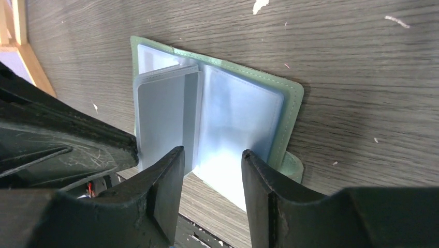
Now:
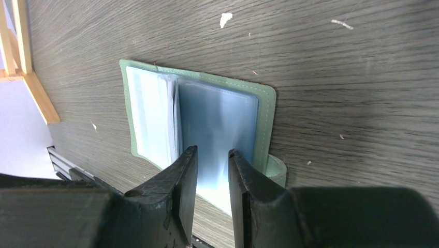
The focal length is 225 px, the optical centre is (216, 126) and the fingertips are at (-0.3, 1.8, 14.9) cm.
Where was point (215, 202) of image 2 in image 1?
[225, 194]
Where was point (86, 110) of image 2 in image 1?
[87, 89]
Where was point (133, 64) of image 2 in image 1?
[145, 43]
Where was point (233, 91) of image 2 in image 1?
[257, 84]
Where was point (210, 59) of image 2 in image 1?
[237, 46]
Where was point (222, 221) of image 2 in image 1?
[230, 213]
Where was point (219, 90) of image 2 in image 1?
[241, 82]
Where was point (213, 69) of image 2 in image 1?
[238, 58]
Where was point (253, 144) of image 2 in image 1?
[272, 141]
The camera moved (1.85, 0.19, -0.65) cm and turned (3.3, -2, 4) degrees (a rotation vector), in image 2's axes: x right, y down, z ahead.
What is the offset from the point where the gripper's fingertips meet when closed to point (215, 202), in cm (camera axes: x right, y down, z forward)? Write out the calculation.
Match in image 1: (225, 194)
Lens distortion: small
With the camera's turn undone = (225, 194) rotated by (-3.3, 2, -4) degrees = (238, 207)
Shift in x = 238 − 215 = 23 px
Pixels from centre = 238 − 216 = 22 px
Depth = (focal length × move right − pixels from centre × move ahead) ÷ shift = (225 × 1.85 − 22 × (-0.65)) ÷ 23 = (416.25 − (-14.3)) ÷ 23 = 430.55 ÷ 23 = 18.7 cm
Right of the camera = (x − centre x) × depth ÷ focal length = (215 − 216) × 18.7 ÷ 225 = -0.1 cm
Down from the camera = (y − centre y) × depth ÷ focal length = (202 − 126) × 18.7 ÷ 225 = 6.3 cm
Offset = (right, down, depth) − fingertips = (-0.1, 6.3, 18.7) − (-0.3, 1.8, 14.9) = (0.2, 4.5, 3.8) cm
Between the fingers? no
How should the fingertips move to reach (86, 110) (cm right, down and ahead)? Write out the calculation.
Match in image 1: (87, 89)
Lens distortion: small
With the camera's turn undone = (87, 89) rotated by (-3.3, 2, -4) degrees = (96, 111)
Shift in x = 96 − 86 = 10 px
Pixels from centre = 96 − 216 = -120 px
Depth = (focal length × move right − pixels from centre × move ahead) ÷ shift = (225 × 1.85 − (-120) × (-0.65)) ÷ 10 = (416.25 − 78) ÷ 10 = 338.25 ÷ 10 = 33.8 cm
Right of the camera ≈ -19.8 cm
Down from the camera ≈ -2.4 cm
Offset = (right, down, depth) − fingertips = (-19.8, -2.4, 33.8) − (-0.3, 1.8, 14.9) = (-19.5, -4.2, 18.9) cm
Between the fingers? no
